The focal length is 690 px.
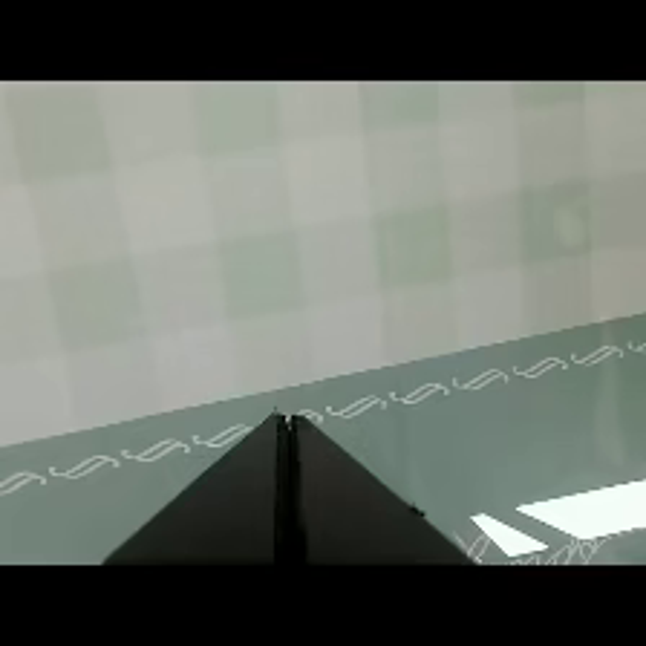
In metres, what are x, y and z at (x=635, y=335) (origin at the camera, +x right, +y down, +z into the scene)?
(0.185, 0.001, 0.382)

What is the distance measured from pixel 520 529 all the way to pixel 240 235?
0.760ft

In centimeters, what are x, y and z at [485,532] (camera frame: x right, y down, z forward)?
(10.4, 11.2, 39.2)

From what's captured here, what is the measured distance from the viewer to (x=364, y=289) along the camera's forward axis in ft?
1.131

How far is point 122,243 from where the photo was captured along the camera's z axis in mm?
317

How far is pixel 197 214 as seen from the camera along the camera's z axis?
0.320m

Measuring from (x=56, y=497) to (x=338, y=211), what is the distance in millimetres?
195

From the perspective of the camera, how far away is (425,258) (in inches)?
13.66

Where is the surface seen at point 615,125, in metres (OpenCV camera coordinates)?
(0.159, -0.106, 0.350)

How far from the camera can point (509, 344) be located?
0.368m

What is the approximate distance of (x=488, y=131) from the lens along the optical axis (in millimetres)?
339

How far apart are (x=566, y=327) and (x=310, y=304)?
0.142 m

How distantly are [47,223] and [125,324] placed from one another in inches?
2.23

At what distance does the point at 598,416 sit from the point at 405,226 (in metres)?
0.160

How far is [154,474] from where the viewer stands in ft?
1.132

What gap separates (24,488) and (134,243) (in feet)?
0.427

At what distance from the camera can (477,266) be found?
0.354m

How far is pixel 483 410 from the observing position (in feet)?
1.227
